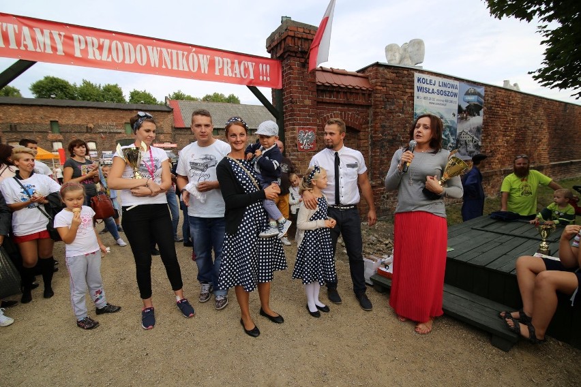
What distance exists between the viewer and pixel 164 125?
27938 millimetres

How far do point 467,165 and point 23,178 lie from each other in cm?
495

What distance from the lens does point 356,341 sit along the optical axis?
2.50 meters

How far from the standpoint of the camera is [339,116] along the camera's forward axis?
5.82 metres

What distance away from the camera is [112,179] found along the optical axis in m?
2.42

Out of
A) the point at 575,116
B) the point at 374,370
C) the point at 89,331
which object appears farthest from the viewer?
the point at 575,116

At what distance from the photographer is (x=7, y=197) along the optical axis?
302cm

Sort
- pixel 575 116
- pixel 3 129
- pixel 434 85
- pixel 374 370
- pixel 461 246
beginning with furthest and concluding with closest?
1. pixel 3 129
2. pixel 575 116
3. pixel 434 85
4. pixel 461 246
5. pixel 374 370

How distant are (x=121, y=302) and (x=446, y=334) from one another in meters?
3.65

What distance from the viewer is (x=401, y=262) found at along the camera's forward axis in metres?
2.72

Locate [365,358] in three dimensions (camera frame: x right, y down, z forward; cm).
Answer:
(65, 143, 228)

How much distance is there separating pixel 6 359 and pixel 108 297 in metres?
1.06

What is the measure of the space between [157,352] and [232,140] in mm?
2032

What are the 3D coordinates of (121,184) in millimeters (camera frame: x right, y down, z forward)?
(-1547, -78, 2402)

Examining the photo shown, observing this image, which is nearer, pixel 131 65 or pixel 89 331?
pixel 89 331

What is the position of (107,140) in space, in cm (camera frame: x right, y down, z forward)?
(-1802, -527, 2589)

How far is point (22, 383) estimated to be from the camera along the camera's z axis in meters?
2.07

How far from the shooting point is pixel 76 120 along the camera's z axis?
24.5 meters

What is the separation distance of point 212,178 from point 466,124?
832 cm

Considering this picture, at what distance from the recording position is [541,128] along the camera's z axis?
436 inches

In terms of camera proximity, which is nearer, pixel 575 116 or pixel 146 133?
pixel 146 133

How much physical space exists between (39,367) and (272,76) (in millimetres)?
4996

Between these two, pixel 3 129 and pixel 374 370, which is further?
pixel 3 129
